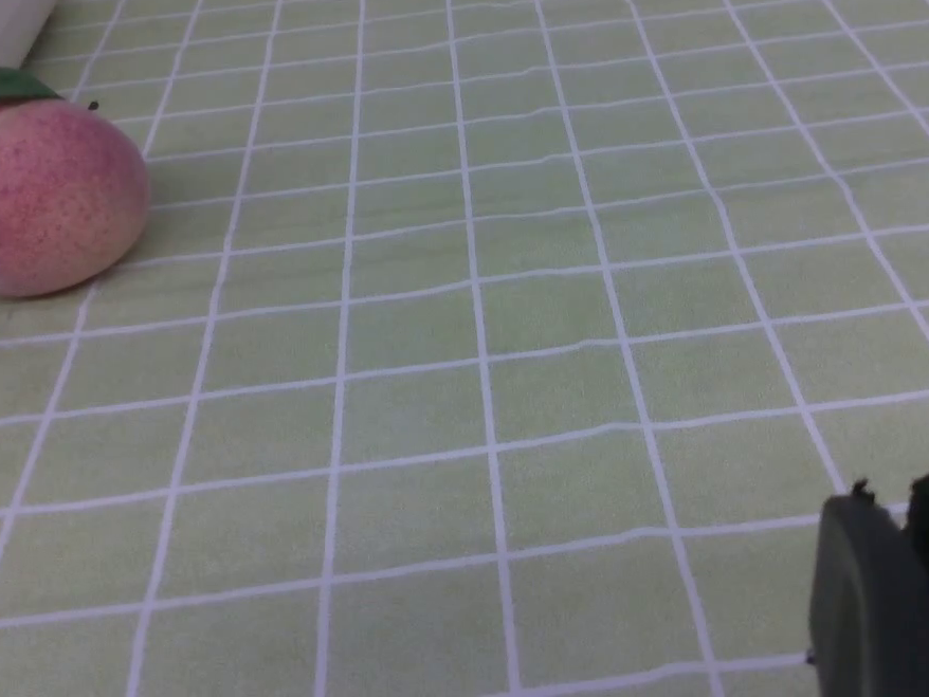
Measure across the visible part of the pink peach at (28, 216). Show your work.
Real span ≈ 6.7 cm
Edge pixels: (18, 102), (36, 294)
Span in the image = √((36 − 18)² + (294 − 102)²) = 193 px
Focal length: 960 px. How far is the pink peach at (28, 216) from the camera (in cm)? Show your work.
Distance from the camera = focal length × real span / span in the image = 960 × 6.7 / 193 = 33.3 cm
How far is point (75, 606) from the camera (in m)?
0.260
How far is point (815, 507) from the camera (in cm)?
26.0
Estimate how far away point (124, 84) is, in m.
0.488
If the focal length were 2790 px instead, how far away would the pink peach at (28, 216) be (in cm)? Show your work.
Distance from the camera = focal length × real span / span in the image = 2790 × 6.7 / 193 = 96.9 cm
